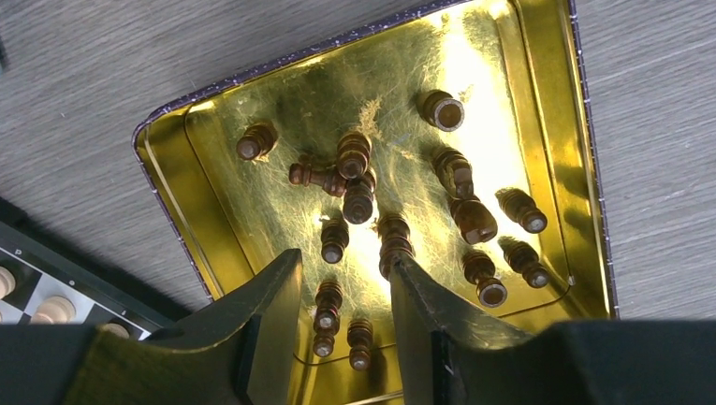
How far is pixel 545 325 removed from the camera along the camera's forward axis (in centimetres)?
22.8

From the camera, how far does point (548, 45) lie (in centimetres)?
16.6

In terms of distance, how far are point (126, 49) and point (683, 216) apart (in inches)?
11.90

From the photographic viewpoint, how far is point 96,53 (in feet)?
0.650

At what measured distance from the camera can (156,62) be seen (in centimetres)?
19.9

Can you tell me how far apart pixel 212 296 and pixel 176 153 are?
0.220 feet

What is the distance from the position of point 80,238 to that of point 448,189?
0.688 feet

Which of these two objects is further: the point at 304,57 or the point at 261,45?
the point at 261,45

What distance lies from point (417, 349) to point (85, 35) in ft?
0.706

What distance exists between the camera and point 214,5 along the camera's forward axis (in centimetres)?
19.0

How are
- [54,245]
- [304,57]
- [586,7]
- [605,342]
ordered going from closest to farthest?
[605,342] < [304,57] < [586,7] < [54,245]

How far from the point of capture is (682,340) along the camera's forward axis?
0.108 feet

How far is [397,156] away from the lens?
0.683ft

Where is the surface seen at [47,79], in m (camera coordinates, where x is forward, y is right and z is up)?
(0.203, -0.158, 0.063)

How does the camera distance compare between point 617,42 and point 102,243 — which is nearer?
point 617,42

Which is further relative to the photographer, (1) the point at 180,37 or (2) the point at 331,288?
(2) the point at 331,288

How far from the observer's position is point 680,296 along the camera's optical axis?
0.768 feet

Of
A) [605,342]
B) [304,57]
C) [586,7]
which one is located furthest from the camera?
[586,7]

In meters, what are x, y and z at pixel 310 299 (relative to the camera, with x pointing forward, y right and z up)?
(0.240, -0.028, -0.058)

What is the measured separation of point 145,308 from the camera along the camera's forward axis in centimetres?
22.8

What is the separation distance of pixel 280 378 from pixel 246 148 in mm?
110

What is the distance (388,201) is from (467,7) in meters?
0.099

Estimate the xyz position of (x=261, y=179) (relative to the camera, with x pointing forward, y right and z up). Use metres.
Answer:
(0.214, -0.051, 0.012)
